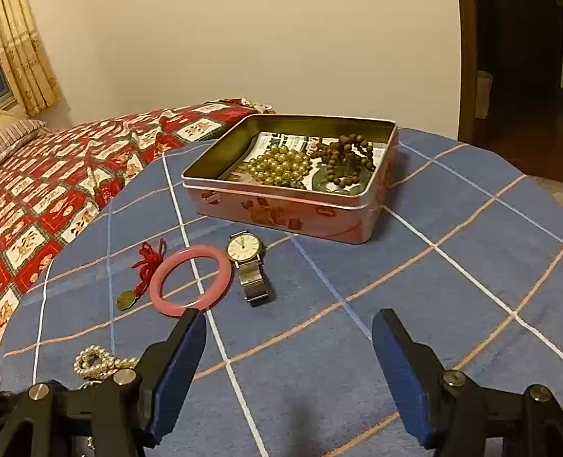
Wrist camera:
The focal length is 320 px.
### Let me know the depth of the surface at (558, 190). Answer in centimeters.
Estimated at 105.0 centimeters.

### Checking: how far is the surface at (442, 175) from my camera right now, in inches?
Close to 11.7 inches.

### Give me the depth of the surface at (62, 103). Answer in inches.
Maybe 70.8 inches.

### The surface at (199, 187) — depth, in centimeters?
Around 31.1 centimeters.

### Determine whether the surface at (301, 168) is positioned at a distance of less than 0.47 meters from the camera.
Yes.

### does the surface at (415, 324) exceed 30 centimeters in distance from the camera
No.

